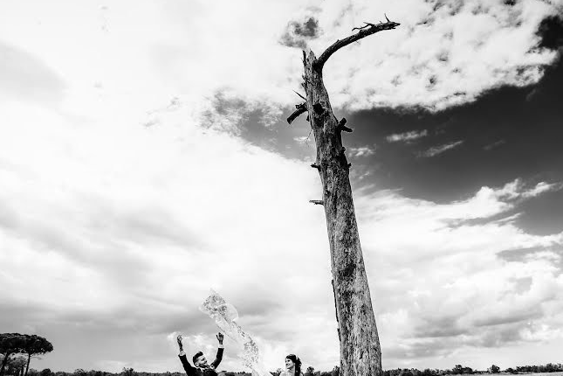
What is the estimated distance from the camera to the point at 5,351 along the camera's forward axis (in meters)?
78.6

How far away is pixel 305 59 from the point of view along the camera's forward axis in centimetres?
1030

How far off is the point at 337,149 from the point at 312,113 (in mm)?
1225

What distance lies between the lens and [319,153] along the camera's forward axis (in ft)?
29.2

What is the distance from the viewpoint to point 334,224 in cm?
801

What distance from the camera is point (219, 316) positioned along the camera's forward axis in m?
7.50

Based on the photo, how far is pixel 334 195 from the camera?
27.2ft

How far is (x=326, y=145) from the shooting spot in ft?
28.9

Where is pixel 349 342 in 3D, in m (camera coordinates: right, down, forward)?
(1.30, 2.88, 6.96)

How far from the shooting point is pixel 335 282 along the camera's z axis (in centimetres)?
760

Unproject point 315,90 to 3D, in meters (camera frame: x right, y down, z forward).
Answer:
(0.88, -2.37, 9.61)

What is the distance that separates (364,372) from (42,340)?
300 ft

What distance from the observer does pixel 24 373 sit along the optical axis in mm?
77613

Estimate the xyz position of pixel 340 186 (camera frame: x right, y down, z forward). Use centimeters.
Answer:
(132, -3, 832)

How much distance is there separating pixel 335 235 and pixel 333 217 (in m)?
0.43

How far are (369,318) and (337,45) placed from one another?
6.91 meters
